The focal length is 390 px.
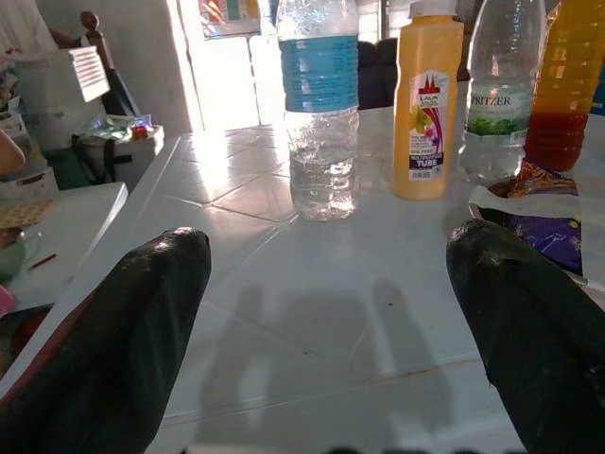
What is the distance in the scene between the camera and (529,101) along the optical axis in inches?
14.00

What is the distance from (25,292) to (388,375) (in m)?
0.861

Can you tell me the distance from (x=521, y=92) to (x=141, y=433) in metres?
0.393

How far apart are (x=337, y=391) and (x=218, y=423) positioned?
5.6cm

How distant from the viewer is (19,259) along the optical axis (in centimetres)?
84.4

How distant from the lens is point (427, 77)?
32.1cm

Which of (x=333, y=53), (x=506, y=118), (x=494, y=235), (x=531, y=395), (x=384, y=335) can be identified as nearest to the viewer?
(x=531, y=395)

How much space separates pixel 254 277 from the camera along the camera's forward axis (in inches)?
10.83

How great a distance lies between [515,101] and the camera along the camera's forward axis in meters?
0.350

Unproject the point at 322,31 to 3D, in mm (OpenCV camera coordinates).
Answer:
(13, -139, 278)

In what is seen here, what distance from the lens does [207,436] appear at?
0.167 meters

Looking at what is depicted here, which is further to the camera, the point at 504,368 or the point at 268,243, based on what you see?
the point at 268,243

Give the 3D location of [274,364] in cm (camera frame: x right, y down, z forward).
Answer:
(-1.5, 7.4, 20.0)

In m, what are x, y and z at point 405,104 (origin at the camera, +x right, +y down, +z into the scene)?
(0.089, -0.105, 0.340)

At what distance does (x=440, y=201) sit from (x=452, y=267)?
286mm

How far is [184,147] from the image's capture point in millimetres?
684

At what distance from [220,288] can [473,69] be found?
30.4cm

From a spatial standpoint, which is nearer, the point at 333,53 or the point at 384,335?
the point at 384,335

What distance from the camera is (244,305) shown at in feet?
0.809

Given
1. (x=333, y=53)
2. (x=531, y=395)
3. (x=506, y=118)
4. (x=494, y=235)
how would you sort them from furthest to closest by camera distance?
1. (x=506, y=118)
2. (x=333, y=53)
3. (x=494, y=235)
4. (x=531, y=395)

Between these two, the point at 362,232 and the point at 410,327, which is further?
the point at 362,232

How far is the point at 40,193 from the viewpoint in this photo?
4.451 feet

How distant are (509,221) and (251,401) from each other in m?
0.187
